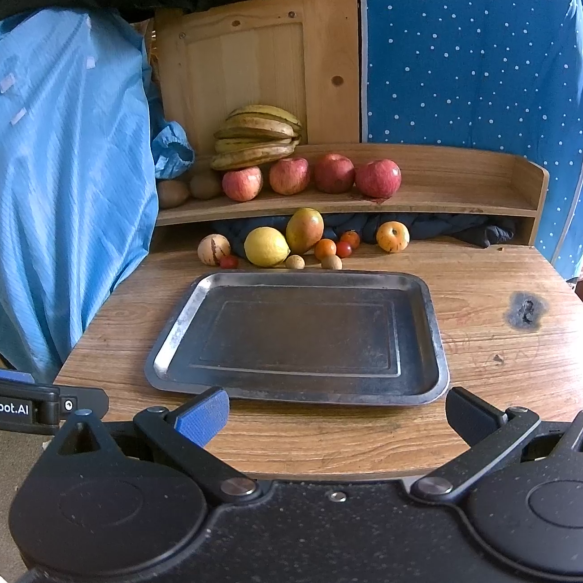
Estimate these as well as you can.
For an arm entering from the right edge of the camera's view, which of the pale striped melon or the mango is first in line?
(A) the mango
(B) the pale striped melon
(A) the mango
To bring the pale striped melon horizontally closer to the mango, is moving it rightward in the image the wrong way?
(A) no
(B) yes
(A) no
